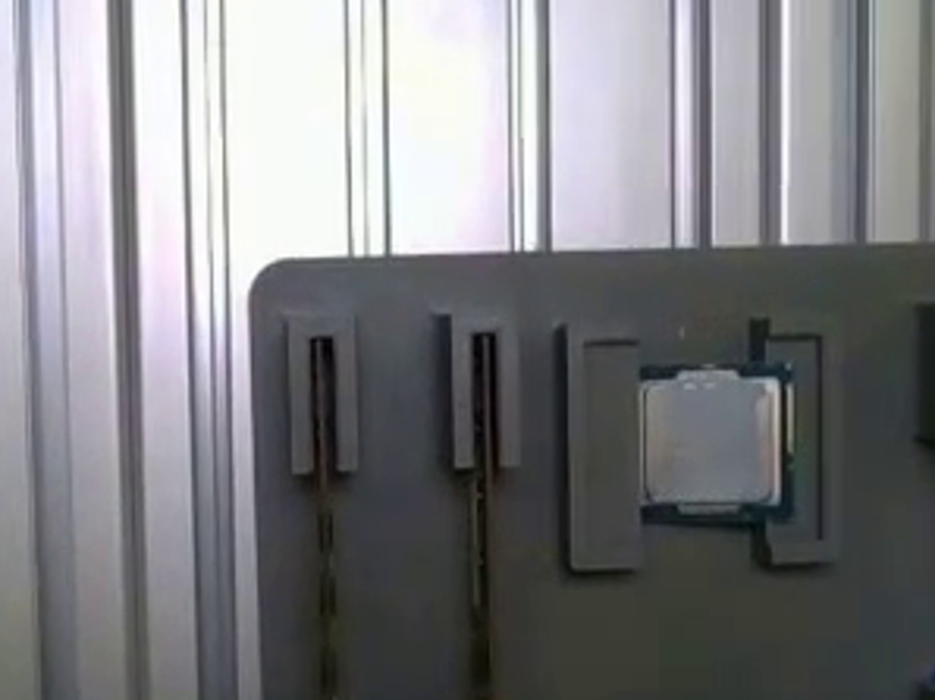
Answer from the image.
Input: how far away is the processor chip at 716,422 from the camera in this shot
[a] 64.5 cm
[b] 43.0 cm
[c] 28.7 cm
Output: c
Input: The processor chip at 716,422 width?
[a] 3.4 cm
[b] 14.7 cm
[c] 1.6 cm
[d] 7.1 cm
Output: a
